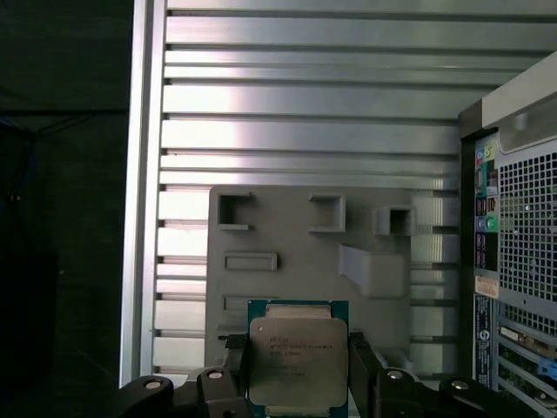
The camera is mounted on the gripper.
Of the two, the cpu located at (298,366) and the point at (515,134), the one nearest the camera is the cpu located at (298,366).
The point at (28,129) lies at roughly 115.1 centimetres from the camera.
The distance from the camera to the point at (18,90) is 126.9 centimetres.
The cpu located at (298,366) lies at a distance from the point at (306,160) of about 26.6 centimetres.
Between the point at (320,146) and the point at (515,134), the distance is 18.1 centimetres.
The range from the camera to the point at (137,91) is 38.6 centimetres.
